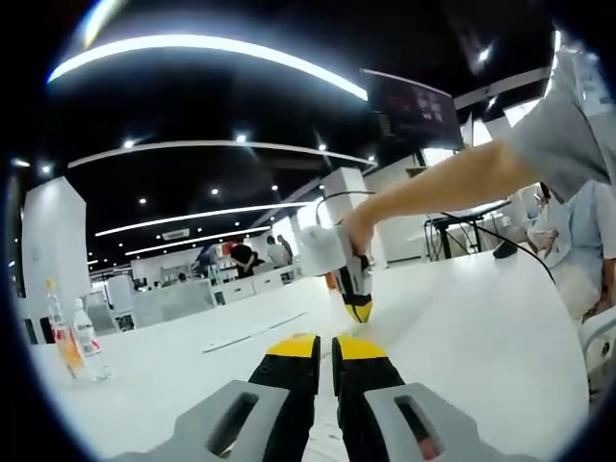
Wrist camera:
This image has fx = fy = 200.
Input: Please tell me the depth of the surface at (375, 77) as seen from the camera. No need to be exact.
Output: 64 cm
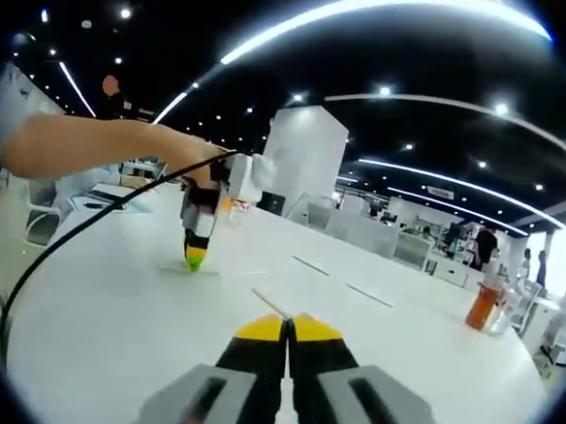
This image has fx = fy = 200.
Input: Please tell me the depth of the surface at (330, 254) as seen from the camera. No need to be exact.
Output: 68 cm
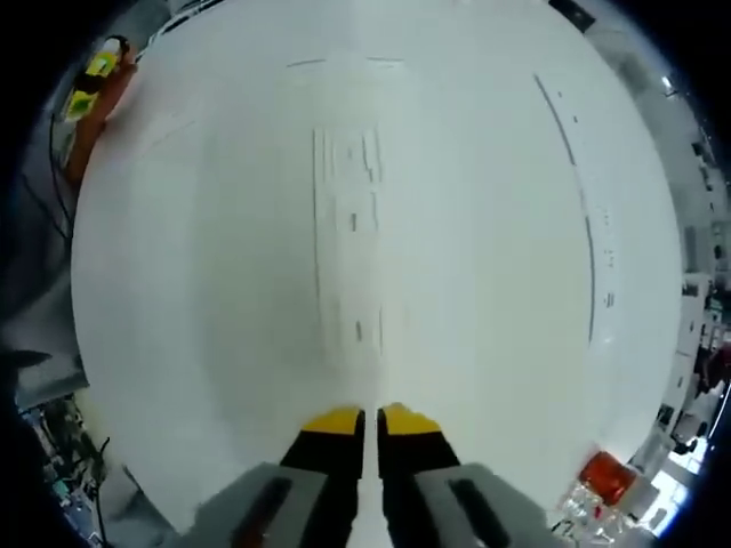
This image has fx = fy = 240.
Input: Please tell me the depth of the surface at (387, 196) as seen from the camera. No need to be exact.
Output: 13 cm
